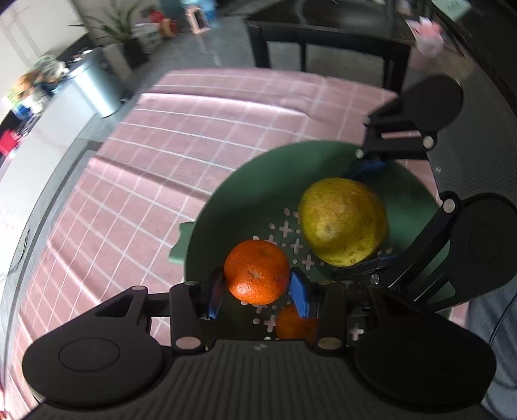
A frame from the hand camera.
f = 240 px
Once the image is turned upside down by a half-turn rotation, is the orange tangerine at x=257, y=272 on the left or right of the yellow-green fruit at x=342, y=221? right
Would denying that the yellow-green fruit at x=342, y=221 is to the right of the orange tangerine at x=257, y=272 be a mistake? yes
